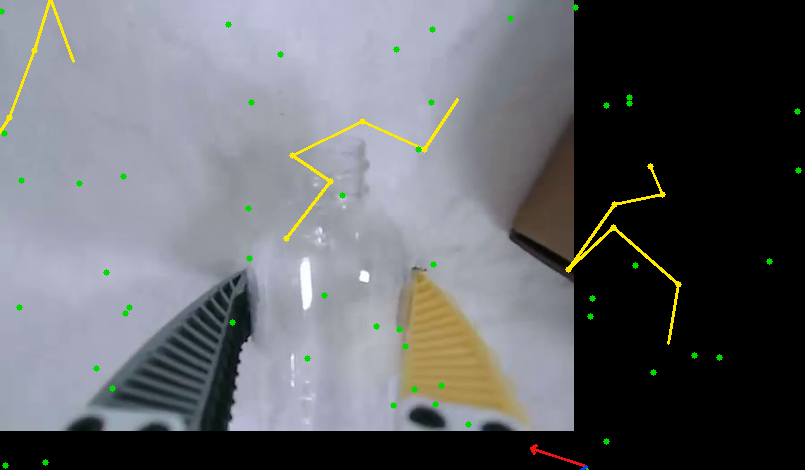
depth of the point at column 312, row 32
112 millimeters.
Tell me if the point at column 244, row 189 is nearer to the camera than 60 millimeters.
Nope.
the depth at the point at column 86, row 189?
118 millimeters.
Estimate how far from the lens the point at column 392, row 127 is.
121 millimeters.
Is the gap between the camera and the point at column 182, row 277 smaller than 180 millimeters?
Yep.
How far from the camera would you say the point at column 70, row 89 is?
110 millimeters.
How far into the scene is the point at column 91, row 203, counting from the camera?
119 millimeters.
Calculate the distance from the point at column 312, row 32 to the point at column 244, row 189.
48 millimeters.
